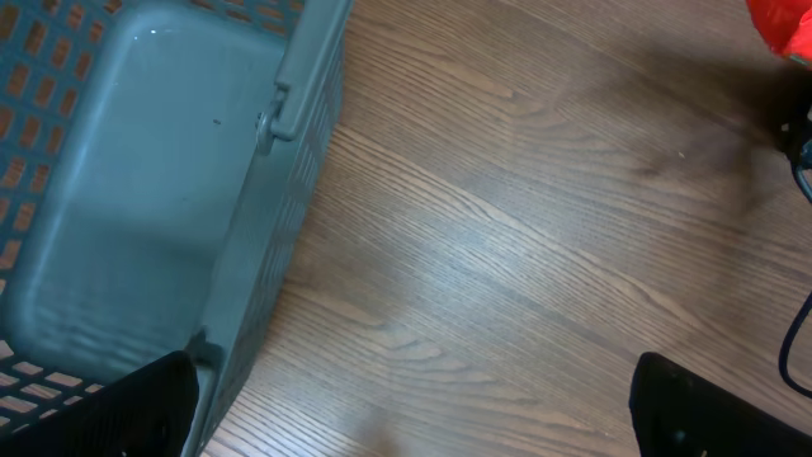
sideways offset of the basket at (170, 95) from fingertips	23.9 centimetres left
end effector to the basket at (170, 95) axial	35.8 centimetres
